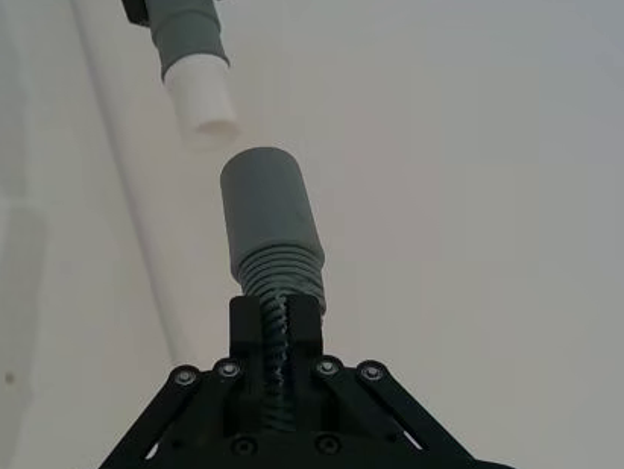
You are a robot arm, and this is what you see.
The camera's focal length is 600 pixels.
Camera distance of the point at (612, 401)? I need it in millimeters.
453 mm

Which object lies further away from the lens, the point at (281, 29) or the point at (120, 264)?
the point at (281, 29)

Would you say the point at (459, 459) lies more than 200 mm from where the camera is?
no

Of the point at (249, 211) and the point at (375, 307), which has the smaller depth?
the point at (249, 211)

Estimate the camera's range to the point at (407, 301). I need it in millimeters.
458 mm

